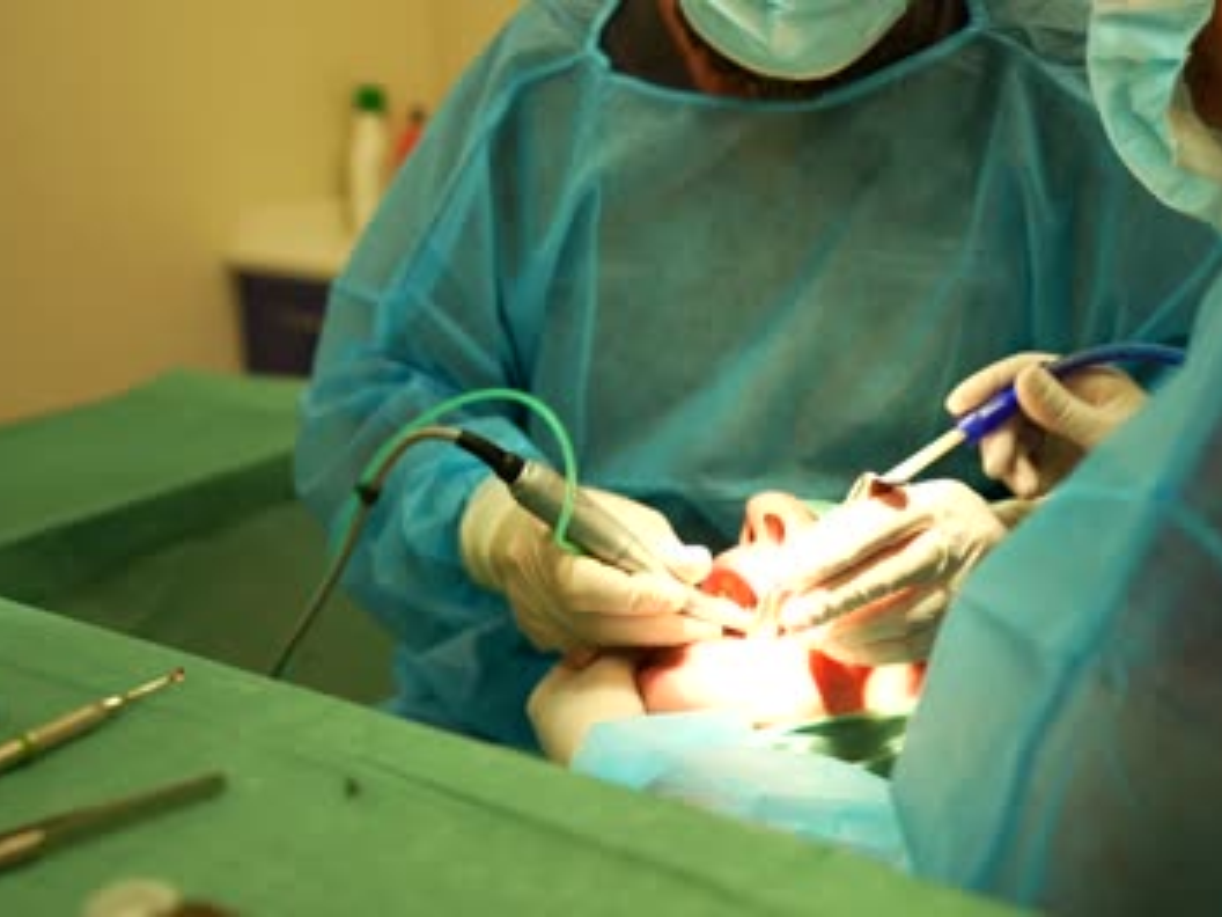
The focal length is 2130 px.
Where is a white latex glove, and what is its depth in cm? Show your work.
Pixel: (588, 581)
Edge pixels: (463, 540), (741, 623)
Size in the image = √((741 - 463)² + (623 - 540)²) = 290 px
Real size ≈ 13.5 cm
Distance from the camera = focal length · real size / size in the image = 2130 · 13.5 / 290 = 99.2 cm
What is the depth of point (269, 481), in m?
1.277
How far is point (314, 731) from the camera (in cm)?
76.0
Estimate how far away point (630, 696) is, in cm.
99.1
